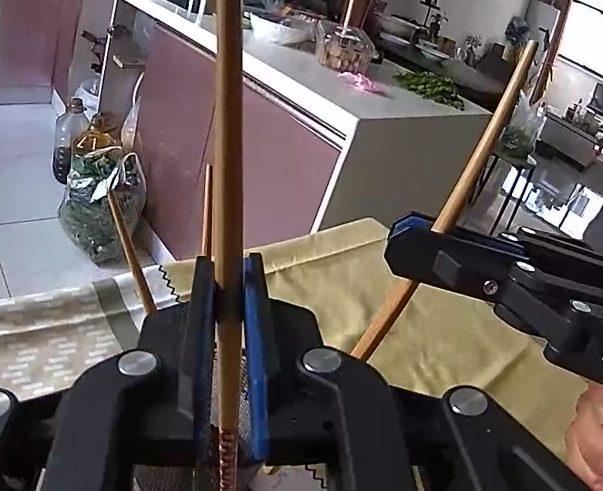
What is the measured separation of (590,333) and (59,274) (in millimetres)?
1496

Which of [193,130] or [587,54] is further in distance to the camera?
[587,54]

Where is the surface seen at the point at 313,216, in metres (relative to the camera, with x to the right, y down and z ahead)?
(0.024, -0.057, 0.951)

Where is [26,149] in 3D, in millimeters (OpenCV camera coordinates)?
(-1213, -390, 1823)

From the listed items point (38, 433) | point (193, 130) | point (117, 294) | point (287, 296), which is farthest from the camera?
point (193, 130)

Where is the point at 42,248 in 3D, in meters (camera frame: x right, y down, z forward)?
(-0.853, 0.038, 1.418)

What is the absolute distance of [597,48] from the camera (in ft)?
17.907

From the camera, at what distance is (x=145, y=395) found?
79 mm

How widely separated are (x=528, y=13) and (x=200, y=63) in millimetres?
6881

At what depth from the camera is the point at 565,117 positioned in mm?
4599

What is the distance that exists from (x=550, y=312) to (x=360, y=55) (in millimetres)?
1048

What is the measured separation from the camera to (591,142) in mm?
4263

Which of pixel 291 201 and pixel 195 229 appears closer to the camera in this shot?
pixel 291 201

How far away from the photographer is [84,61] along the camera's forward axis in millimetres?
1833

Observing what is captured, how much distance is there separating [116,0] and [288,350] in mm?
1833

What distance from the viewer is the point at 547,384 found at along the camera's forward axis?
0.498 meters

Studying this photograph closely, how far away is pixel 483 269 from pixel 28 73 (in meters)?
2.541

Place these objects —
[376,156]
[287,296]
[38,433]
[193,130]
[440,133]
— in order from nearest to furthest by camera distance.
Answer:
[38,433] < [287,296] < [376,156] < [440,133] < [193,130]

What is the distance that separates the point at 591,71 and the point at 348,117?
21.288 ft

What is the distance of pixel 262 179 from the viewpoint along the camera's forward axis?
1047 millimetres

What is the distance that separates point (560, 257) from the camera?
18.8cm

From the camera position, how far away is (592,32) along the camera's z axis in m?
5.457

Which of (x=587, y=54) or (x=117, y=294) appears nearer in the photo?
(x=117, y=294)
